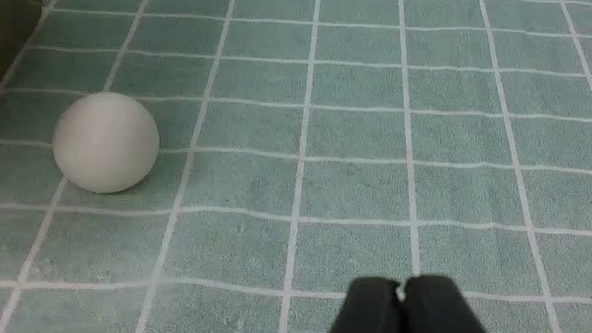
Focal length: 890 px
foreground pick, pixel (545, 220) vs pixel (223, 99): Pixel (545, 220)
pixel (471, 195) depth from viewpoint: 37 cm
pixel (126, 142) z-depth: 36 cm
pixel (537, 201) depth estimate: 37 cm
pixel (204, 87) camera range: 44 cm
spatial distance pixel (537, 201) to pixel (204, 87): 17 cm
